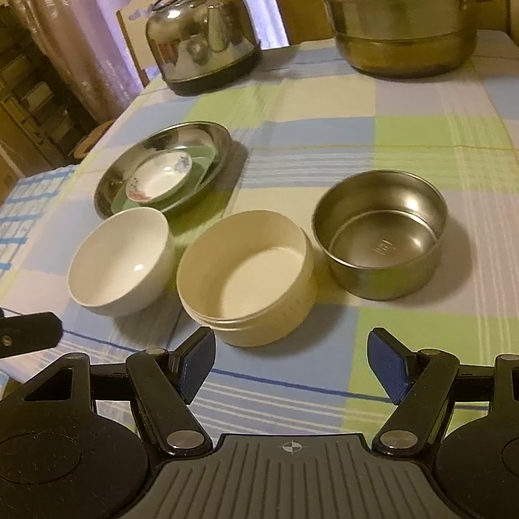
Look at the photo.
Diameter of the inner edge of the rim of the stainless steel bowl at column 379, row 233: 11 cm
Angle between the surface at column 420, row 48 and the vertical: 1 degree
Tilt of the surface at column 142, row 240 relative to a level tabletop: 38 degrees
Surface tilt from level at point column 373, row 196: 79 degrees
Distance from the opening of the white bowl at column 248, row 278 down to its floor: 5 cm
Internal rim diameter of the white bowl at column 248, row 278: 11 cm
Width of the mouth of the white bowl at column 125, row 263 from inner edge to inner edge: 12 cm
